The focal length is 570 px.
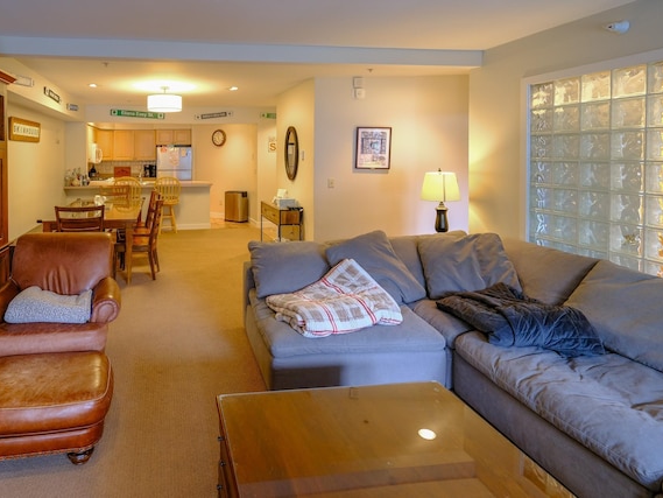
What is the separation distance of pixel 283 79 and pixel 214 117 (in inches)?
142

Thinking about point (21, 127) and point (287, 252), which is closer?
point (287, 252)

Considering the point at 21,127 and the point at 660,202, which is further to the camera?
the point at 21,127

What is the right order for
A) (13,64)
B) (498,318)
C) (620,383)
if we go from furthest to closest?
(13,64), (498,318), (620,383)

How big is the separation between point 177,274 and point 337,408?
486 cm

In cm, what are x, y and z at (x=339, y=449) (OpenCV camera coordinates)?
(3, 67, 190)

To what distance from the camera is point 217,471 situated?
2480 mm

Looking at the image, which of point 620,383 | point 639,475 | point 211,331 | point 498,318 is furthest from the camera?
point 211,331

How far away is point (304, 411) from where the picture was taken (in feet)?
7.13

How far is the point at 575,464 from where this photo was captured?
216cm

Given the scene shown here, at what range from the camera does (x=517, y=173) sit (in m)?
4.72

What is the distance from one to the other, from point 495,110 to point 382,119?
1.79 metres

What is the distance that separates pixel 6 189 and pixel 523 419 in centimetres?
364

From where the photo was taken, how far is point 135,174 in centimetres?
1205

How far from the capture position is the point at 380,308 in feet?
10.7

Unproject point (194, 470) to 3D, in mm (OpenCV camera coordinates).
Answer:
(-604, 972, 2507)

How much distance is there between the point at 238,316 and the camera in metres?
4.99

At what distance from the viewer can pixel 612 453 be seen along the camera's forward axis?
197 centimetres

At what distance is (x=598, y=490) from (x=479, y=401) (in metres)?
0.88

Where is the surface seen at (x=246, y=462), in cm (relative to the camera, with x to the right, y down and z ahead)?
(-27, 67, 180)

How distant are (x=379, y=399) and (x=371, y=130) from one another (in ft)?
15.5

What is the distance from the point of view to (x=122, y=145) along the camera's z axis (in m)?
11.7

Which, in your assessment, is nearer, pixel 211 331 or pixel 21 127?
pixel 211 331
